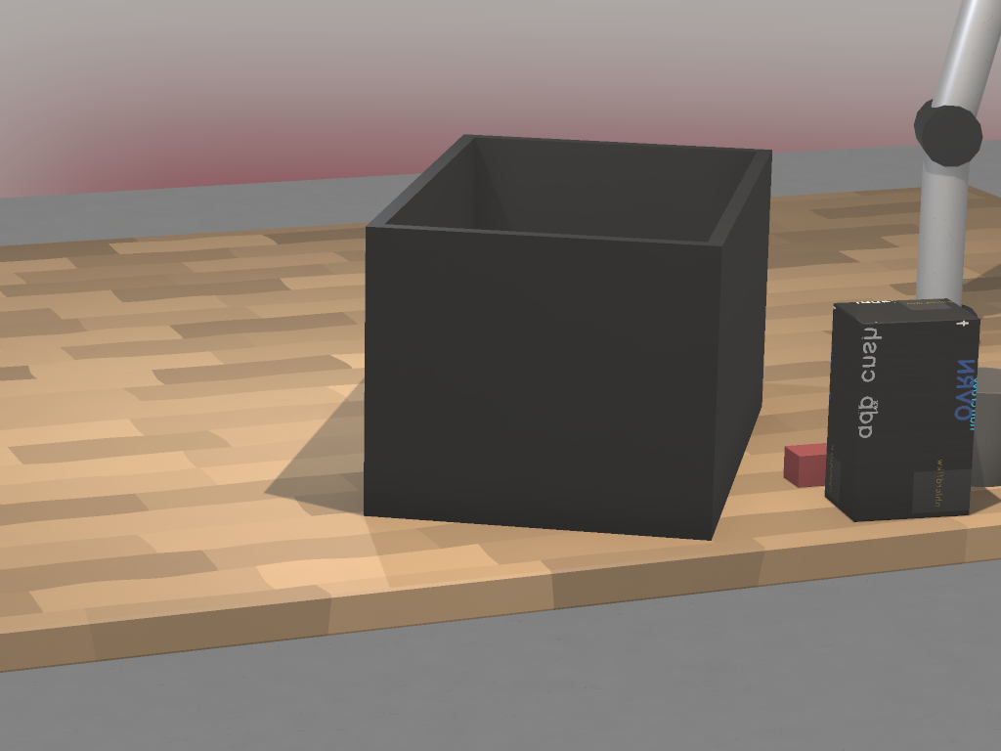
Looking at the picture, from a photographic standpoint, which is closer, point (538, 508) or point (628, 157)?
point (538, 508)

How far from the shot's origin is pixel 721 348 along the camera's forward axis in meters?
2.286

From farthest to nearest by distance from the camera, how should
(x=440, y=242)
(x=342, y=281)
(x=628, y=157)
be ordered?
(x=342, y=281) > (x=628, y=157) > (x=440, y=242)

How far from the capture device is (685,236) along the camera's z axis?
2.622m

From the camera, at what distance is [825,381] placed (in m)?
2.741

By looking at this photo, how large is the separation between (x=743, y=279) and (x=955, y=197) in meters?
0.461

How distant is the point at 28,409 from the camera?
2609mm

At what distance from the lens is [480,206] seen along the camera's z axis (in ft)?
8.686

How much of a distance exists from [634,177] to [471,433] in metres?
0.394

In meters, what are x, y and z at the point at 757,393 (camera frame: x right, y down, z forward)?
(0.212, 0.015, 2.603)

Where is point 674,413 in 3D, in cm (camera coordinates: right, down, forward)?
(12.6, 2.7, 227.8)

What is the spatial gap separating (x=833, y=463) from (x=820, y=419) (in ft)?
0.782

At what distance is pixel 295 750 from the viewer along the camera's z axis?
375.1cm

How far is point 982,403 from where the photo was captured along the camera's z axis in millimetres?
2413

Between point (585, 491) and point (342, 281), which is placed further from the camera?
point (342, 281)

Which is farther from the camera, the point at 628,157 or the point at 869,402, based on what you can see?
the point at 628,157

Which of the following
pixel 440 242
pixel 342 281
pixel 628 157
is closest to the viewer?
pixel 440 242

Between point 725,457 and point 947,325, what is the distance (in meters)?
0.194

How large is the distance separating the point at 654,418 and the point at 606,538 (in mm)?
96

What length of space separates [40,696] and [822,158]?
3.878m

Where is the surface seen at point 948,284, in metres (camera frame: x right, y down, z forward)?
(0.404, -0.082, 2.834)

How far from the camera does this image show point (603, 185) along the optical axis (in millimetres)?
2624

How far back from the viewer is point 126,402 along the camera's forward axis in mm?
2635
